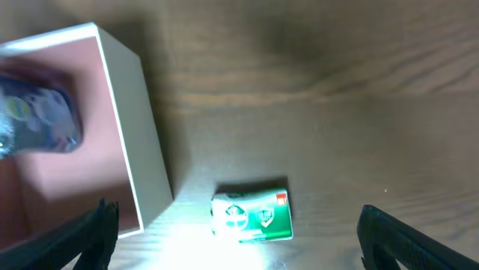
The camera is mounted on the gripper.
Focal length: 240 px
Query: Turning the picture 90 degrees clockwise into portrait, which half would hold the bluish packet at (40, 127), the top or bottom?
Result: top
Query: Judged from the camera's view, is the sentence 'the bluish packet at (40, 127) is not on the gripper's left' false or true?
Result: false
